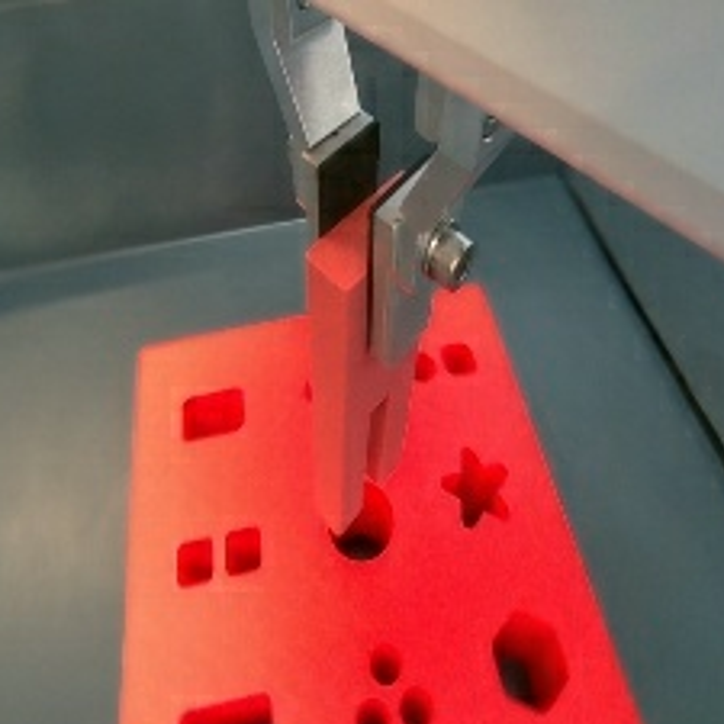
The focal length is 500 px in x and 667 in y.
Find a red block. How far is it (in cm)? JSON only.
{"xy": [448, 658], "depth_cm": 23.4}
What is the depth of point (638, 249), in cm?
39.7
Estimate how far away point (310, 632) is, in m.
0.239
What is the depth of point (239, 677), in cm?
23.0
